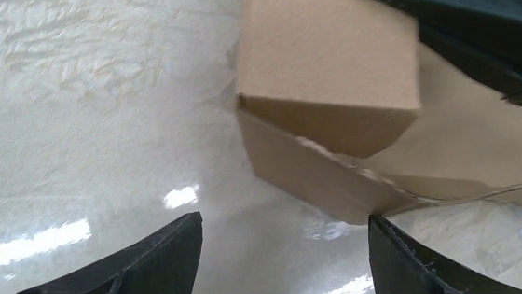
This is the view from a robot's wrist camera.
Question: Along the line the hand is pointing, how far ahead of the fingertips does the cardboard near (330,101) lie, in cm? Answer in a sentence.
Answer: The fingertips would draw even with the cardboard near (330,101) after a forward move of 0.8 centimeters.

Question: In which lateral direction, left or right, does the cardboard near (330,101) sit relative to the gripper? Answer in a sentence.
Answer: To reach the cardboard near (330,101), the hand has to go right.

